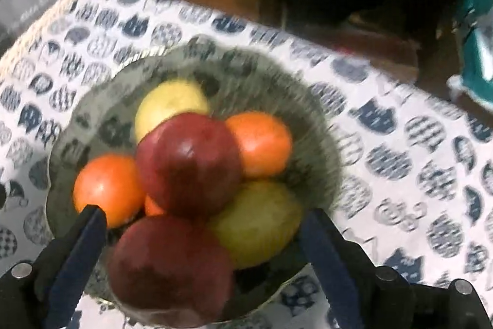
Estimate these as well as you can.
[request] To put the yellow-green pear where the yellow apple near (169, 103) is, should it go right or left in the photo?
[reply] Left
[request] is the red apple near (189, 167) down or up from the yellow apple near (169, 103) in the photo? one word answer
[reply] Down
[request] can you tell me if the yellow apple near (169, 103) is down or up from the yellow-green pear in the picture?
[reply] Up
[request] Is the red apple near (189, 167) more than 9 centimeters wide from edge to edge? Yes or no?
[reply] No
